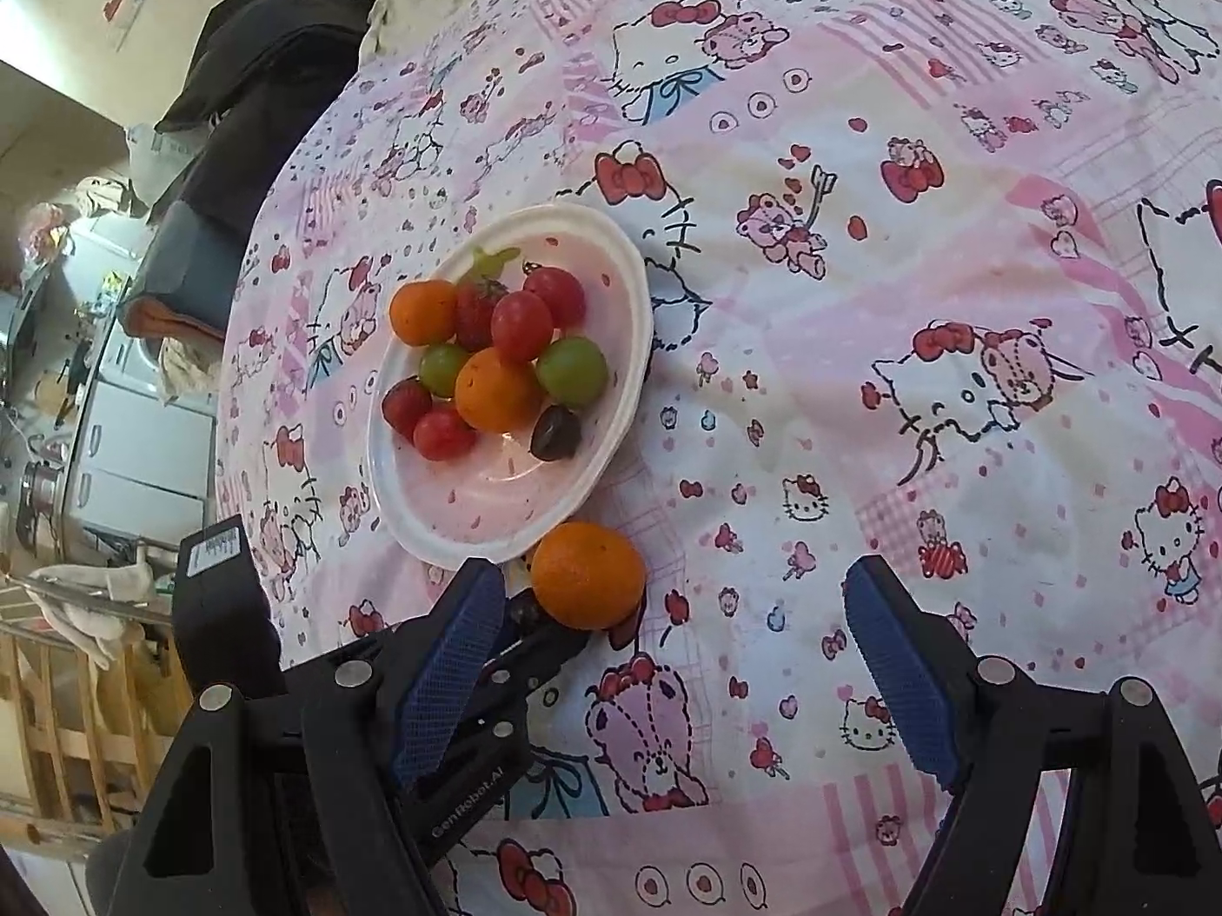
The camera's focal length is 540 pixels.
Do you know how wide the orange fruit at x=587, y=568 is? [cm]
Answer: 4.4
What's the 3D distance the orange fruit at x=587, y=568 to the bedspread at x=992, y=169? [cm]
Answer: 21.9
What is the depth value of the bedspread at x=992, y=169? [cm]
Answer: 16.5
